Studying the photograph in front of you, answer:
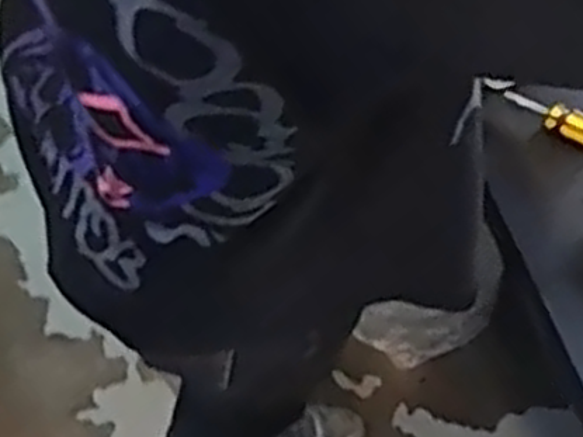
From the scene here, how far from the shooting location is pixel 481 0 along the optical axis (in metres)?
0.434

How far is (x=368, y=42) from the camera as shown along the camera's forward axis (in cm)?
44.5

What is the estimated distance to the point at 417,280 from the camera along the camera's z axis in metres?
0.753

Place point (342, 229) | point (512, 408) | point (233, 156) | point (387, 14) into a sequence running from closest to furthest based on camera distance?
point (387, 14)
point (233, 156)
point (342, 229)
point (512, 408)

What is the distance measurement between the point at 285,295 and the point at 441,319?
0.976m

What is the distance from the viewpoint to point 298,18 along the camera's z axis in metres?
0.422

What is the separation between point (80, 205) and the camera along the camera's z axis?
70.7 cm

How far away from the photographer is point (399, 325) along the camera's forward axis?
1690mm

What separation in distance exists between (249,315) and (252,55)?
13.23 inches

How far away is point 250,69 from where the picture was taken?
447mm

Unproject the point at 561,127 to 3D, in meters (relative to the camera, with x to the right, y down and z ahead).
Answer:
(0.205, -0.069, 0.789)

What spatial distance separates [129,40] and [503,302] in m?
1.296

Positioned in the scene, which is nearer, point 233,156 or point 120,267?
point 233,156

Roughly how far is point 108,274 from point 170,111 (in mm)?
249

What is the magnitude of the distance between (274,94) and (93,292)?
1.033 ft

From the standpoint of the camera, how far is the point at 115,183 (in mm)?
599

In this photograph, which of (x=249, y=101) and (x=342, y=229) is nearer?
(x=249, y=101)

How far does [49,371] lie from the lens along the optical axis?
5.663 ft

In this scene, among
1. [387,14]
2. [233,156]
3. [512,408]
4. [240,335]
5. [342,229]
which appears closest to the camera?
[387,14]

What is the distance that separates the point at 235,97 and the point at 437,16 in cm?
9.6

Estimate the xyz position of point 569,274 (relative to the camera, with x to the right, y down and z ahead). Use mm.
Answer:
(198, 40, 736)

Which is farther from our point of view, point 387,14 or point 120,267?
point 120,267

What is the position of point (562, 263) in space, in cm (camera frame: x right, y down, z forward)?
(19.4, 3.2, 74.0)
